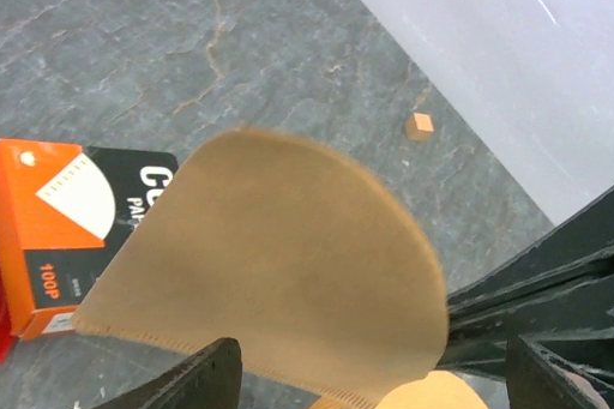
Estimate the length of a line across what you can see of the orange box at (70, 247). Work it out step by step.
True size ≈ 14.2 cm
Opposite edges: (63, 331), (79, 146)
Size in the image = √((79 − 63)² + (331 − 146)²) = 186 px
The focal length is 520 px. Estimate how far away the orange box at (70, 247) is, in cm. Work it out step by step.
Distance = focal length × true size ÷ size in the image = 520 × 14.2 ÷ 186 = 39.7 cm
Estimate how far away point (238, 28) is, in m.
0.60
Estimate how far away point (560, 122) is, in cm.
71.5
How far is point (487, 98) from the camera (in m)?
0.75
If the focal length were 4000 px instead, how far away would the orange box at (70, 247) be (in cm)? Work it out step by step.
Distance = focal length × true size ÷ size in the image = 4000 × 14.2 ÷ 186 = 305.4 cm
